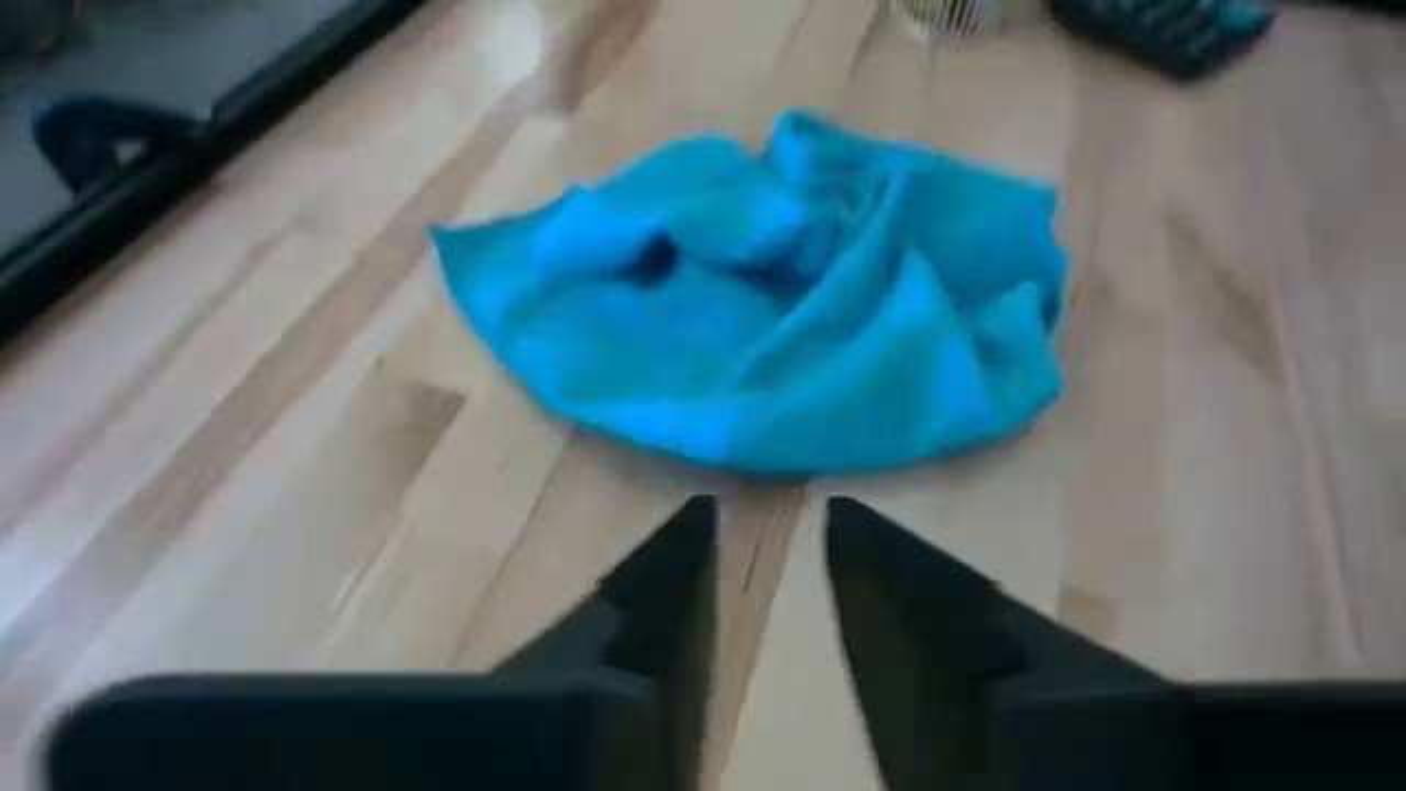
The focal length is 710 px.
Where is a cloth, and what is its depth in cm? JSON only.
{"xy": [774, 310], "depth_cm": 32.6}
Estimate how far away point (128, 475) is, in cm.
27.1
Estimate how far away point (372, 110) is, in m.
0.415
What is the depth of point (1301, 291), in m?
0.357
